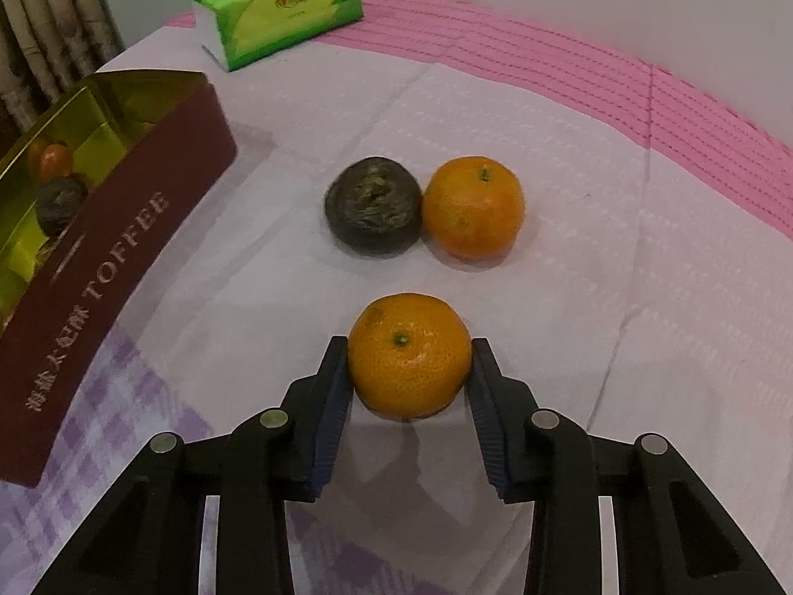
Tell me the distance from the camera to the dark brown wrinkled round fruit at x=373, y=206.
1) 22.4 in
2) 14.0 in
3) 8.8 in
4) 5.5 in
4
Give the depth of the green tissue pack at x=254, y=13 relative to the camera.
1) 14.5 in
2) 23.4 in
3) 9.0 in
3
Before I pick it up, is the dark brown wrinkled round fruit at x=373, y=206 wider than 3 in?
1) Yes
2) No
2
